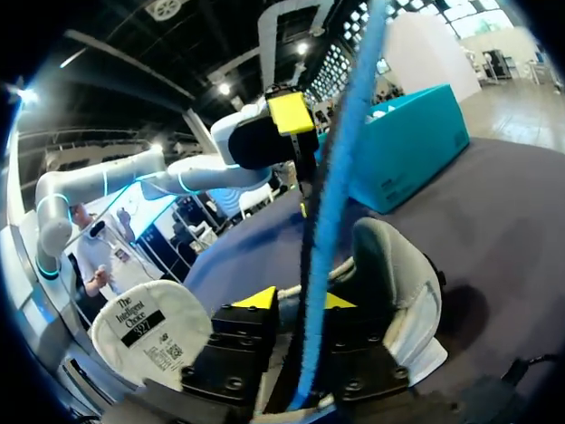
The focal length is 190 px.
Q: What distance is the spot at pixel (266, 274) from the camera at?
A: 34.8 centimeters
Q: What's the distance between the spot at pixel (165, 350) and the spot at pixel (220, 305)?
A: 28.3 centimeters
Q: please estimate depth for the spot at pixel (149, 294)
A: 9.2 centimeters
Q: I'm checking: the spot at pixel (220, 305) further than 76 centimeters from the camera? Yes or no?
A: No
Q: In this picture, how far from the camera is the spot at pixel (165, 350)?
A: 8.6 centimeters
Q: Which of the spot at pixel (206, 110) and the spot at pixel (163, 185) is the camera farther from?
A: The spot at pixel (206, 110)
